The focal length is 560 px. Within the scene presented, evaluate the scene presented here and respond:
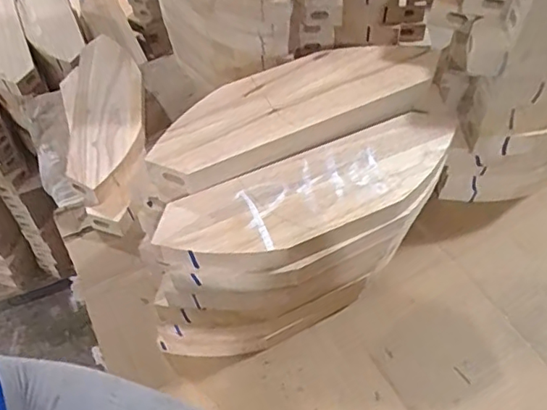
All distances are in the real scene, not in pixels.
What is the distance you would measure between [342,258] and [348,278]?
58 millimetres

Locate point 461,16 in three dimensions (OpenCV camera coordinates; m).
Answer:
(0.209, -0.210, 0.628)

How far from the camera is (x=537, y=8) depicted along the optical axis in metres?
0.546

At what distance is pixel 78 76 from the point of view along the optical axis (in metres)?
0.887

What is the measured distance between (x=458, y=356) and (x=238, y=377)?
248 millimetres

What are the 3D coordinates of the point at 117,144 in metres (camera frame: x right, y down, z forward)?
(-0.214, -0.083, 0.767)

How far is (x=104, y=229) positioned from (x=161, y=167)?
23.8cm

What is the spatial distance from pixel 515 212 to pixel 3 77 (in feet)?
2.886

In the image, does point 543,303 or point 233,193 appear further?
point 543,303

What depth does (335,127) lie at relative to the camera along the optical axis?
0.580 meters

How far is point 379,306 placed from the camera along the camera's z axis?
0.659m

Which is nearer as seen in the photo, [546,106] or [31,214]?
[546,106]

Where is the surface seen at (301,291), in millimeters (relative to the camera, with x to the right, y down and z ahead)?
(29, 88, 569)

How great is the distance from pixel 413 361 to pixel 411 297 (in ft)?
0.252

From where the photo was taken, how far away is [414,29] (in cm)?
94.6

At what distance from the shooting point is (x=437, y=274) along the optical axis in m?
0.691

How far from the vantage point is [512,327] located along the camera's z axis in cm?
65.7

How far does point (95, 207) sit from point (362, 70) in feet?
1.248

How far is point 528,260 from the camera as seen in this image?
715 millimetres

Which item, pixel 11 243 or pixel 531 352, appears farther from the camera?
pixel 11 243

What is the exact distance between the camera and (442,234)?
733 millimetres

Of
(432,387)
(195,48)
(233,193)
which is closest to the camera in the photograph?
(233,193)

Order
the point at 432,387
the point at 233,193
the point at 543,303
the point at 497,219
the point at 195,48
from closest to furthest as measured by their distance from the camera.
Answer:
the point at 233,193, the point at 432,387, the point at 543,303, the point at 497,219, the point at 195,48
